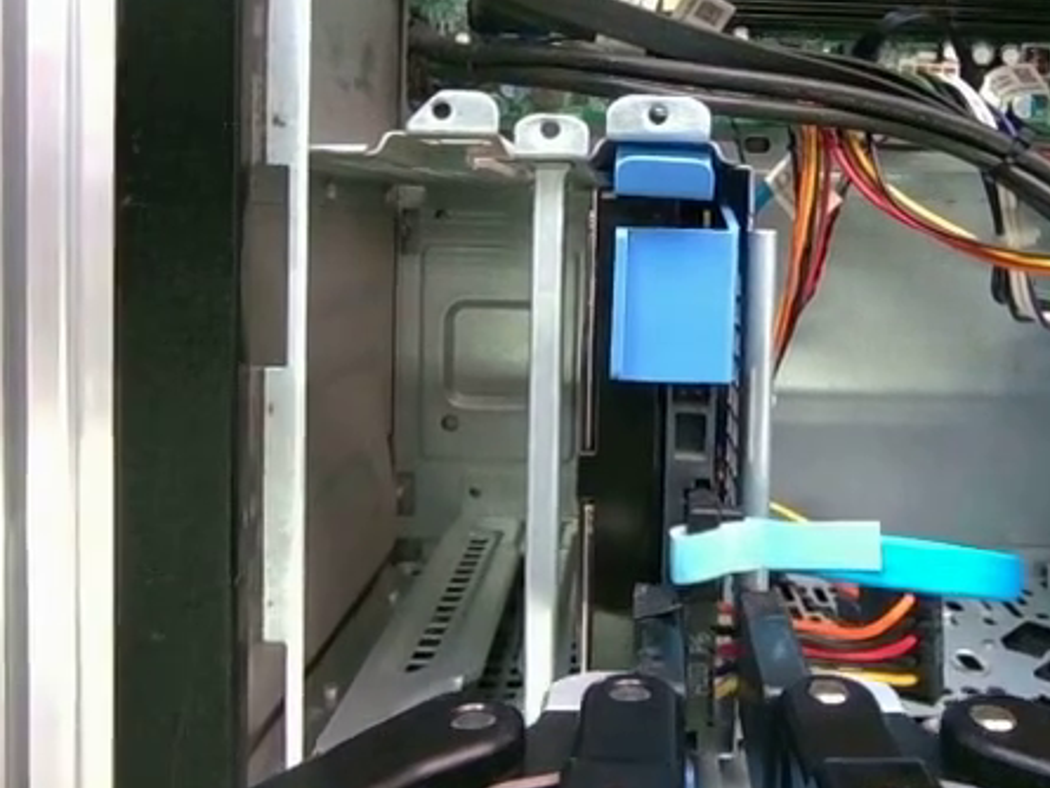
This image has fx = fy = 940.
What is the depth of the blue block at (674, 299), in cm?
16.0
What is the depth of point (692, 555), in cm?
14.9
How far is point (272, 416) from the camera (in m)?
0.147
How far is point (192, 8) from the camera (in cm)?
13.7
